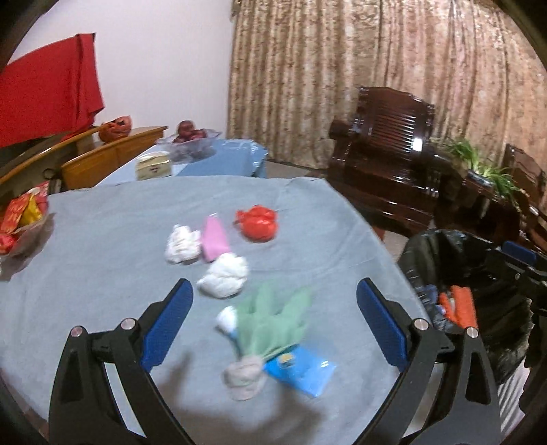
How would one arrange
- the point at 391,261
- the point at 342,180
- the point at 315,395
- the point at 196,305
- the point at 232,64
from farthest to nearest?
the point at 232,64 → the point at 342,180 → the point at 391,261 → the point at 196,305 → the point at 315,395

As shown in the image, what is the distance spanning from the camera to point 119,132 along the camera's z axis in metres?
0.982

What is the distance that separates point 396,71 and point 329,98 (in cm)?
76.4

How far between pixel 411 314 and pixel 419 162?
5.230ft

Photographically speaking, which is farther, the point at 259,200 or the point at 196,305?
the point at 259,200

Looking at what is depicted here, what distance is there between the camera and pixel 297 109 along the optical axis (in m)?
1.990

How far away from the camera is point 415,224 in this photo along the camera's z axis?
1.147 metres

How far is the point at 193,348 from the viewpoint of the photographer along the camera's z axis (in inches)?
7.36

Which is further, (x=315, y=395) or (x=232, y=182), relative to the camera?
(x=232, y=182)

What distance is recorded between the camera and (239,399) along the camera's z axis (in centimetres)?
14.5

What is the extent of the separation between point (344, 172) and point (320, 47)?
148.4cm

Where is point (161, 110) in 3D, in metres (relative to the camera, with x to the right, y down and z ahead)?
(-1.039, -1.040, 1.497)

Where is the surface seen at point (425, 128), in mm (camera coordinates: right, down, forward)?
(1251, -801, 1287)

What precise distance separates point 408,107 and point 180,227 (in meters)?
1.927

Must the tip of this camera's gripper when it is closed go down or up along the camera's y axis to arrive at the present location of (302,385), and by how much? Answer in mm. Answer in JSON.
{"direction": "down", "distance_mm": 121}

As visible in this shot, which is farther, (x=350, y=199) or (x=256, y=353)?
(x=350, y=199)

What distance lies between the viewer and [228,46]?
5.980 feet

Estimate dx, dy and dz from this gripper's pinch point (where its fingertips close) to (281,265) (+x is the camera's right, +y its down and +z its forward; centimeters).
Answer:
(0.9, 2.4, 17.1)

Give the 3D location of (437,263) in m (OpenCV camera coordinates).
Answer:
(0.352, 0.085, 0.351)

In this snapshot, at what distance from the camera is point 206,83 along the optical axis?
1.839 metres

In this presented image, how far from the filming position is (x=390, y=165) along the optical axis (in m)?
1.435

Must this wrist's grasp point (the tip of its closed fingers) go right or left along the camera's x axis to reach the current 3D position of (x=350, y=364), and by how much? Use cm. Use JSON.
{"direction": "right", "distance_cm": 8.0}

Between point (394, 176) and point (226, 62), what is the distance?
2270 mm

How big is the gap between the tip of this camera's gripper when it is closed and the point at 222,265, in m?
0.125

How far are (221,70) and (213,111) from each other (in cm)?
54.3

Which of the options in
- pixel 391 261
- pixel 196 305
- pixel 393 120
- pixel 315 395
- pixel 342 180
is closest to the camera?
pixel 315 395

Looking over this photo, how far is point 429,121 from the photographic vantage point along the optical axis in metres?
1.236
